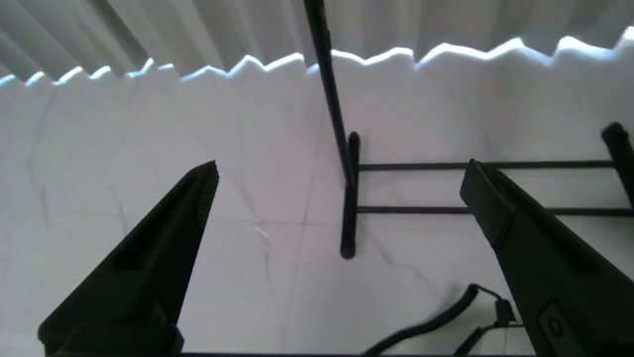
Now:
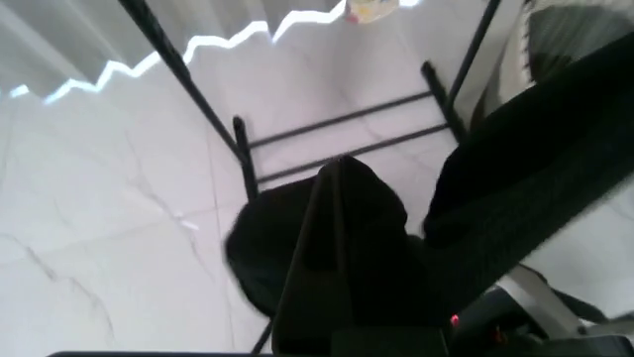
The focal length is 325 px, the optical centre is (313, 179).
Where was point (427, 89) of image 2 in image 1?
[608, 159]
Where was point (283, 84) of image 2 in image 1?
[415, 113]
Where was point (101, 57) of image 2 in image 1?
[243, 50]
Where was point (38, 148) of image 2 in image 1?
[162, 117]
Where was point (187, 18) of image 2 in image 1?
[334, 25]
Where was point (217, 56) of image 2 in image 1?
[351, 69]
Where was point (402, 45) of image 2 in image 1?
[579, 99]
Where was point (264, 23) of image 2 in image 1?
[410, 50]
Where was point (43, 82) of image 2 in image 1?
[187, 63]
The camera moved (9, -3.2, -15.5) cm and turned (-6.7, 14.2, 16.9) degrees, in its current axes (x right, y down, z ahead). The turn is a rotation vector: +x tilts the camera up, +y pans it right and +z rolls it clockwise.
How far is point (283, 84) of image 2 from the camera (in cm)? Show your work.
Same point in image 1: (415, 113)
Lens distortion: small
With the camera's turn undone = (415, 113) rotated by (6.7, -14.2, -16.9) degrees = (306, 61)
Parallax in x = 306 - 283 = 23 px
Pixels from centre = 306 - 313 = -7 px
Depth = (focal length * move right - pixels from centre * move ahead) / parallax = (325 * 9 - (-7) * (-15.5)) / 23 = (2925 - 108.5) / 23 = 2816.5 / 23 = 122.5 cm
